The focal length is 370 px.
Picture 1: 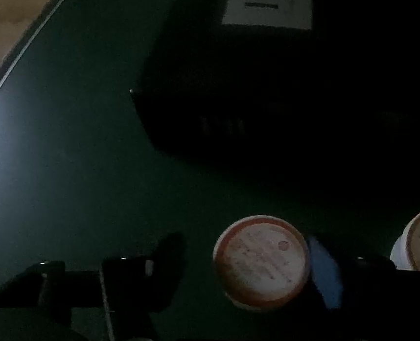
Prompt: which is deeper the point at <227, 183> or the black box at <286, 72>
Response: Out of the point at <227, 183> and the black box at <286, 72>, the one further from the camera is the point at <227, 183>.

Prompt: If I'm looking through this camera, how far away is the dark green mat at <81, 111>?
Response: The dark green mat at <81, 111> appears at a camera distance of 23.0 cm.

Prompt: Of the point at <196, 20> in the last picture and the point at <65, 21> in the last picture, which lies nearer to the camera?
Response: When the point at <196, 20> in the last picture and the point at <65, 21> in the last picture are compared by distance to the camera, the closer is the point at <196, 20> in the last picture.

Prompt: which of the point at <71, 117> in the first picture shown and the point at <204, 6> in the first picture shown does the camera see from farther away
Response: Of the point at <71, 117> in the first picture shown and the point at <204, 6> in the first picture shown, the camera is farther from the point at <71, 117> in the first picture shown.

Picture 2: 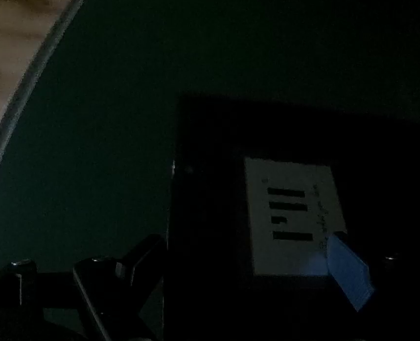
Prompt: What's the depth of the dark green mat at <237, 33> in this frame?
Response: Measured from the camera, the dark green mat at <237, 33> is 36.8 cm away.

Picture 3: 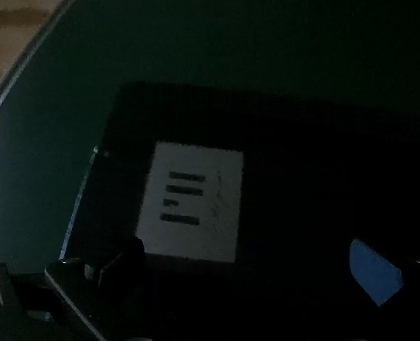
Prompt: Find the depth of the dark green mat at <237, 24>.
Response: The dark green mat at <237, 24> has a depth from the camera of 36.6 cm.

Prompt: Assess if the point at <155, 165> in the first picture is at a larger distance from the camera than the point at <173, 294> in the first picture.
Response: Yes.

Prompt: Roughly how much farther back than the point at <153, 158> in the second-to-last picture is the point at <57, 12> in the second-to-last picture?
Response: Taking the point at <153, 158> in the second-to-last picture as the reference, the point at <57, 12> in the second-to-last picture is farther away by 8.5 cm.

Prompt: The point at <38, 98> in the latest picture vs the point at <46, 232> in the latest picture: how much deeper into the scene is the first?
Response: Along the optical axis, the point at <38, 98> in the latest picture is offset behind the point at <46, 232> in the latest picture by 7.0 cm.

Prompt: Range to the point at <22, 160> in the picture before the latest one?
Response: Along the camera's viewing axis, the point at <22, 160> in the picture before the latest one is 26.4 cm out.

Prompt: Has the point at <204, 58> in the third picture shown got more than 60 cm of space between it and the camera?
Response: No.

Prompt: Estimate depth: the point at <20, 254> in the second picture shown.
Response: The z-distance from the camera to the point at <20, 254> in the second picture shown is 23.0 cm.

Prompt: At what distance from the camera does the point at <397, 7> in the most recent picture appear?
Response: Judging by eye, the point at <397, 7> in the most recent picture is 41.3 cm from the camera.

